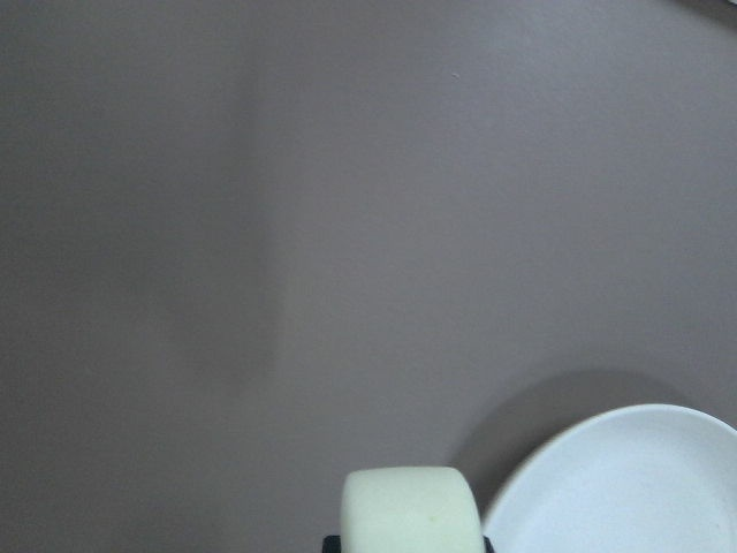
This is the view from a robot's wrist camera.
### Report the depth value at the surface at (142, 89). I need it in inches.
Looks like 9.6 inches.

### From this vantage point, how far off is the surface at (333, 413) (inches)?
Roughly 10.3 inches from the viewpoint.

### Need the farther of the surface at (613, 273) and the surface at (411, 502) from the camera.
The surface at (613, 273) is more distant.

### Next, the distance between the surface at (613, 273) and the surface at (142, 89). I need it in inches.
roughly 10.0 inches

